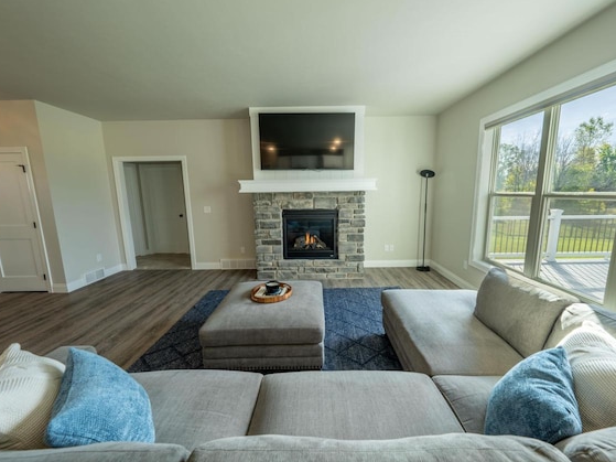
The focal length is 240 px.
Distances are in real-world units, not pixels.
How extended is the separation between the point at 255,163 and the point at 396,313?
3021 millimetres

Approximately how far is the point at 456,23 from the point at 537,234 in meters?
2.01

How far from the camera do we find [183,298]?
332cm

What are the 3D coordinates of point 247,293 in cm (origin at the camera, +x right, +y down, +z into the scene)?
(-55, 58, 228)

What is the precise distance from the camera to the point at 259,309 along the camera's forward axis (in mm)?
1955

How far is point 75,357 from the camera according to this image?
0.85 metres

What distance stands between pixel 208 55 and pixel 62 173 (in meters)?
2.98

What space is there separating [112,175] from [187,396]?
4.60 m

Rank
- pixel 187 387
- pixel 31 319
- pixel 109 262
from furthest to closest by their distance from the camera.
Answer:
pixel 109 262
pixel 31 319
pixel 187 387

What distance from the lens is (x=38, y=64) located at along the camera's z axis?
2.41 m

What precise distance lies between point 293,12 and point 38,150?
383 centimetres

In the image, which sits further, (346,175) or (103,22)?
(346,175)

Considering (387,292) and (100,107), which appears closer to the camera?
(387,292)

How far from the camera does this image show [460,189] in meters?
3.42

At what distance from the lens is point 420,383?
116cm

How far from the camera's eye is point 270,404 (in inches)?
42.9

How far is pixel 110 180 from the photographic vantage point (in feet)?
14.3

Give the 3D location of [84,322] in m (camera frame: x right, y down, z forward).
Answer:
(-2.44, 1.00, 2.78)

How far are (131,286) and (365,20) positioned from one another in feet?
14.5

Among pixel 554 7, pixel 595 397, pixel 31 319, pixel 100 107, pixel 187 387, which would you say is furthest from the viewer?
pixel 100 107

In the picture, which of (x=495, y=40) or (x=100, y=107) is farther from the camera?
(x=100, y=107)

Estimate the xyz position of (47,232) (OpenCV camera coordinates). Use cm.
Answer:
(-358, 1, 353)

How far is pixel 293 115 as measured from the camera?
3.62m
